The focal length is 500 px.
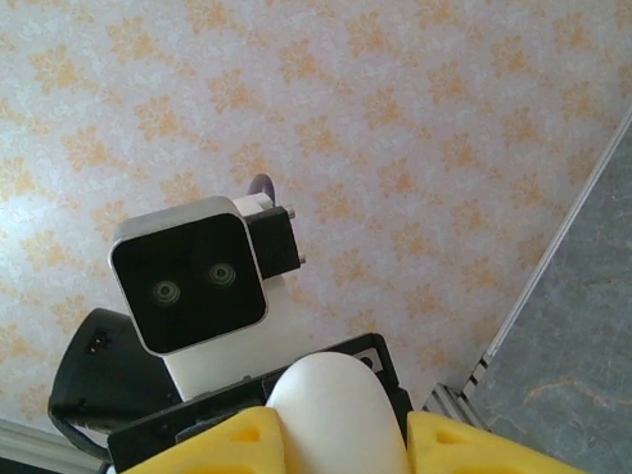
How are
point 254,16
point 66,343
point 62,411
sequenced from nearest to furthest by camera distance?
point 62,411 < point 254,16 < point 66,343

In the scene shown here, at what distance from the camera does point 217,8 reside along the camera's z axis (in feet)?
2.021

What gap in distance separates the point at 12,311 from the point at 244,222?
64.6 centimetres

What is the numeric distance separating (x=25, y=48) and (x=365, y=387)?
66.9cm

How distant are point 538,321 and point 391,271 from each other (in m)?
0.212

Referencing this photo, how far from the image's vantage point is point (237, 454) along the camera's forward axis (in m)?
0.074

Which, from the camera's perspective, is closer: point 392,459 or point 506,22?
point 392,459

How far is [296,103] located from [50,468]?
1.971 feet

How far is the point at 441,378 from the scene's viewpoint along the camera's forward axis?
2.537 feet

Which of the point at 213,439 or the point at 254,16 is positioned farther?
the point at 254,16

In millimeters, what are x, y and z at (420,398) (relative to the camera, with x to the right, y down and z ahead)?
(166, 256, 778)

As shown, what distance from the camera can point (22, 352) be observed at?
0.693m

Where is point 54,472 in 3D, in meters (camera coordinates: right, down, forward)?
(-0.362, 0.327, 0.714)

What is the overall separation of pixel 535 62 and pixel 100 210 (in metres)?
0.608

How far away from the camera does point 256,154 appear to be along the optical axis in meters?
0.662

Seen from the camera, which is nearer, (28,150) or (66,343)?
(28,150)

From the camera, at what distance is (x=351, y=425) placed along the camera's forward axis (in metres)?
0.080

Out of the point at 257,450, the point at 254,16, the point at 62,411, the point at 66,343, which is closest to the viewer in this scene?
the point at 257,450

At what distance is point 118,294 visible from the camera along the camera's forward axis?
0.688m

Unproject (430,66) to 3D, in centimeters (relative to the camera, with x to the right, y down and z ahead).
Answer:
(15.3, -22.6, 65.7)

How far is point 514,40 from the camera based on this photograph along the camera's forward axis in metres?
0.660

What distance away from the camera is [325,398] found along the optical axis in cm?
8.4

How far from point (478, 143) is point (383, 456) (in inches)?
26.39
